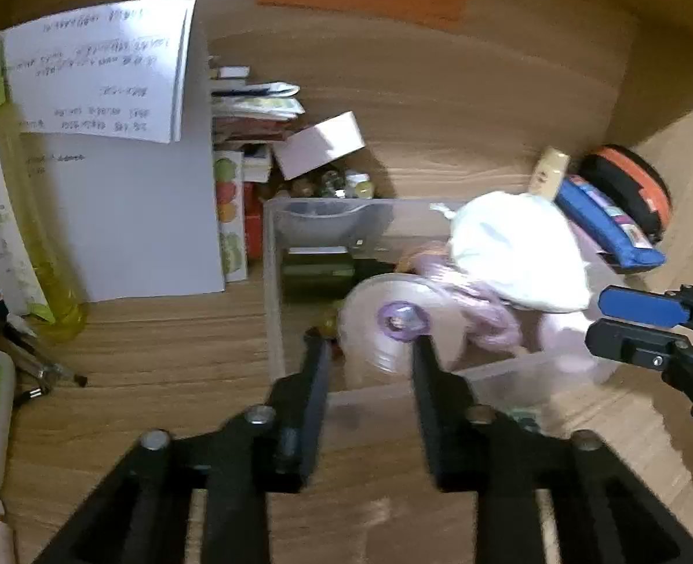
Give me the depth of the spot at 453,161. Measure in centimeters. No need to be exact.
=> 40 cm
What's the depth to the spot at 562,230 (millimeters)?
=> 201 mm
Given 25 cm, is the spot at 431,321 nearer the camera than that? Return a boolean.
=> True
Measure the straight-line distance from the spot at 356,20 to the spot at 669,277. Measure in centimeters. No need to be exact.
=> 52 cm
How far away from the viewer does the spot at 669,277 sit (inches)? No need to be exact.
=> 14 in
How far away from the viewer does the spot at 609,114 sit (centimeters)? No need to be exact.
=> 40 cm
